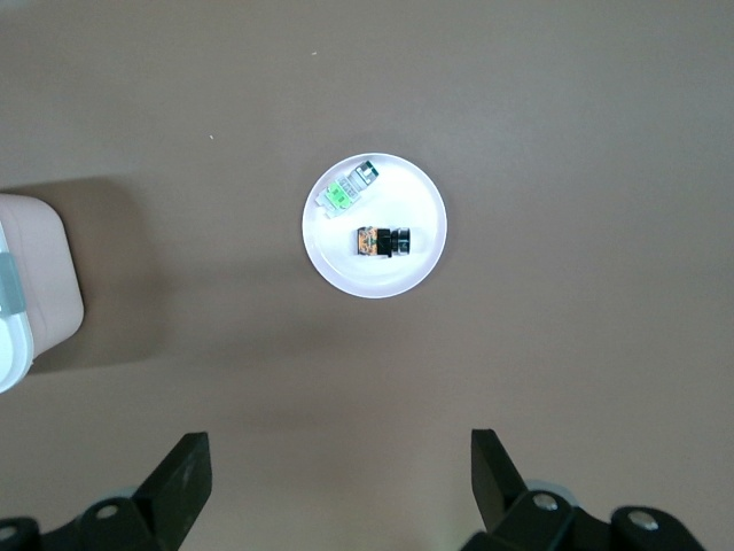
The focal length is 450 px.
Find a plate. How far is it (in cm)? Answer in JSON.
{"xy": [404, 200], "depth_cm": 57.0}
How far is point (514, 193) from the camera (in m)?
0.57
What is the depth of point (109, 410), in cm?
63.8
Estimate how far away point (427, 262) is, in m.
0.58
